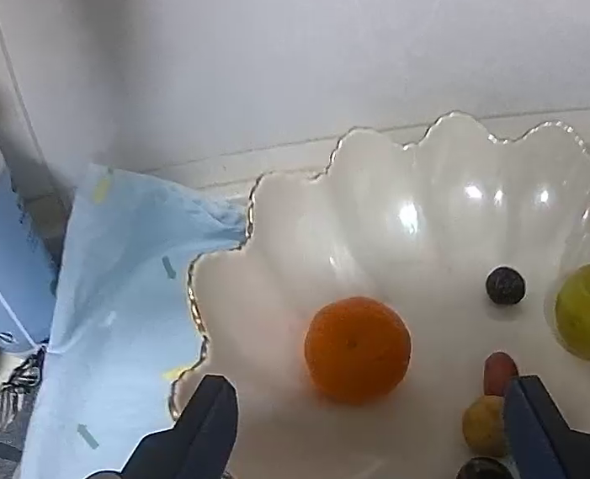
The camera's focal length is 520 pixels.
Query: Is it the case that the white scalloped bowl near (x=461, y=194) is closer to the camera than the light blue cloth near (x=124, y=396)? (yes/no)
Result: no
Query: How far away from the viewer does the blueberry near (x=505, y=284) sit in mm? Digits only.
Result: 255
Query: depth check: pixel (x=121, y=306) vs pixel (x=587, y=412), which is farther
Result: pixel (x=121, y=306)
Query: Based on this photo, what's the distance between the white scalloped bowl near (x=461, y=194) and the blueberry near (x=505, y=284) in mm? Digits only.
Result: 60
Query: I'm trying to tell which is farther from the camera, pixel (x=157, y=195) or pixel (x=70, y=49).
Result: pixel (x=157, y=195)
Query: i need the depth for pixel (x=49, y=434)
I need it in mm. Digits only.
Result: 228
